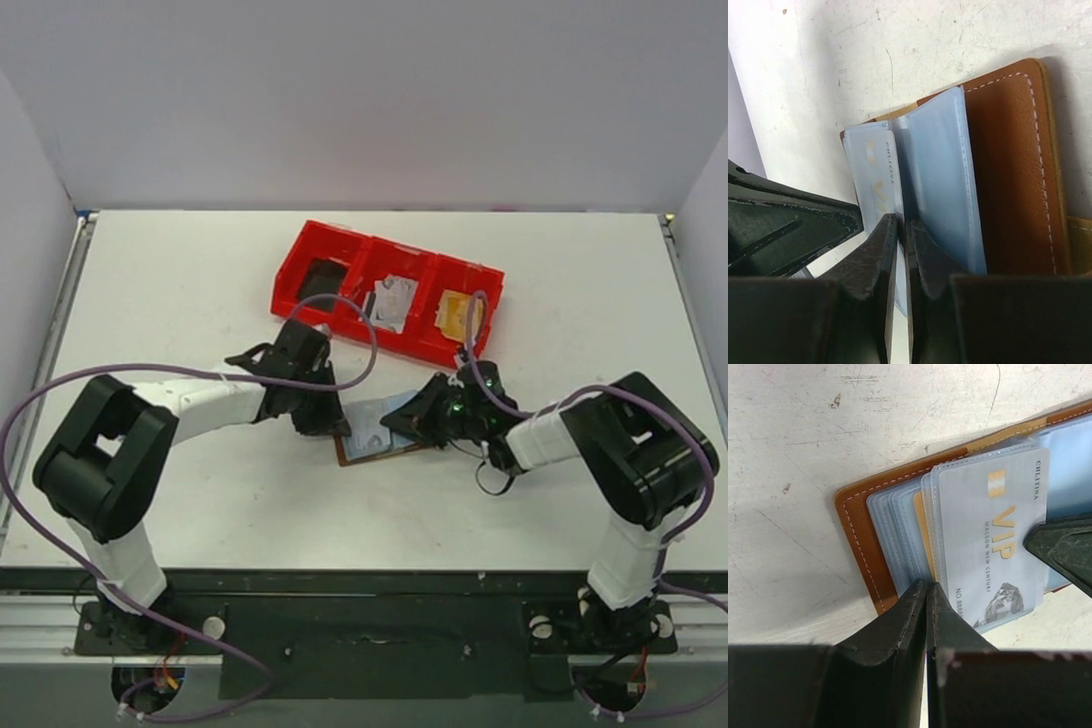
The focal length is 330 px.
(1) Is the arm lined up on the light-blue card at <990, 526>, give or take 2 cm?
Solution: no
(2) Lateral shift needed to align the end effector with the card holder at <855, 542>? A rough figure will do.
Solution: left 3 cm
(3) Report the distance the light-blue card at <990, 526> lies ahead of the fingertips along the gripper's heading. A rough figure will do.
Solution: 2 cm
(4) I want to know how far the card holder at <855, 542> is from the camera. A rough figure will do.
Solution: 13 cm
